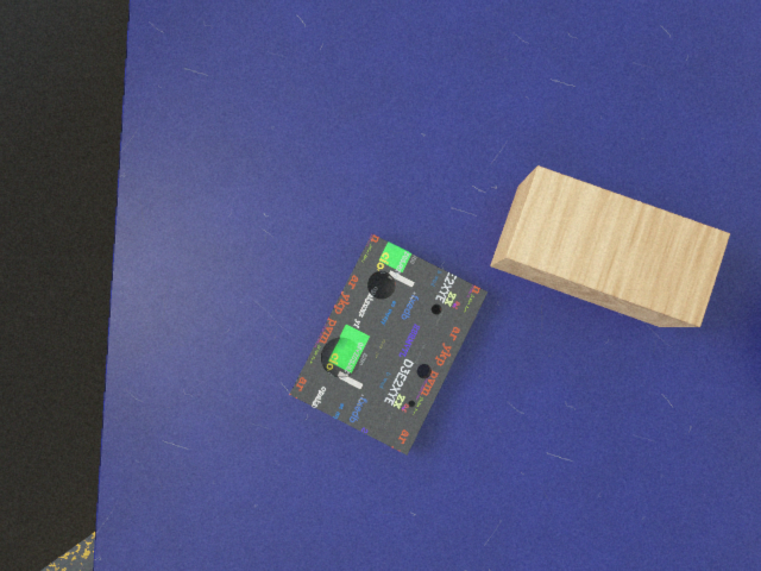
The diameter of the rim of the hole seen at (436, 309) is 0.009 m.
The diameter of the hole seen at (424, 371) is 0.013 m.
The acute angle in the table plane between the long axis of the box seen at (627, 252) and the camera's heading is 70°.
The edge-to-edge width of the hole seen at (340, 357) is 0.034 m.
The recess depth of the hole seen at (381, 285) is 0.022 m.
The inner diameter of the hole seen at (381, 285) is 0.024 m.
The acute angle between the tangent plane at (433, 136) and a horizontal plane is 0°.
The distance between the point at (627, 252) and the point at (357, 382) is 0.241 m.
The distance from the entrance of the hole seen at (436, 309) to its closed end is 0.018 m.
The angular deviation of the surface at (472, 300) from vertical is 90°.
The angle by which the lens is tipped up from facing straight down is 4°.
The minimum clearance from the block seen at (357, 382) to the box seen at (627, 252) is 0.025 m.
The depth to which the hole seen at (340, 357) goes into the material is 0.011 m.
